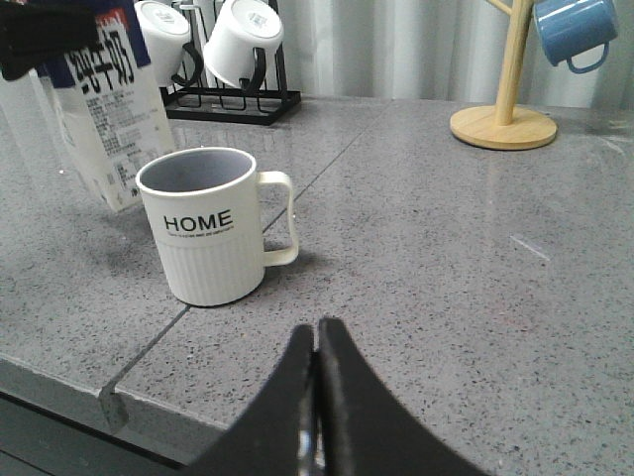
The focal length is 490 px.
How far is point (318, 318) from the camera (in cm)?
34.4
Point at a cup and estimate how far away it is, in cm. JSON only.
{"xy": [199, 192], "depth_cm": 31.3}
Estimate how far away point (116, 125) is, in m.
0.398
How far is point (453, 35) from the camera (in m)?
0.741
